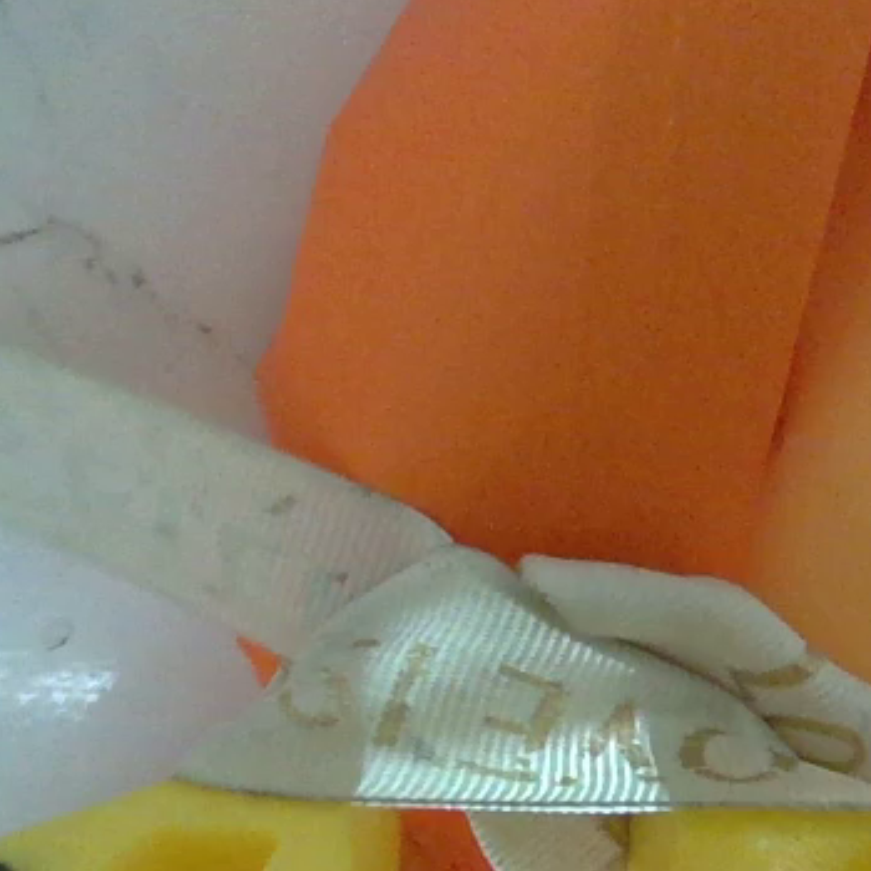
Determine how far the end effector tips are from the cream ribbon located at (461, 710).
approximately 26 mm
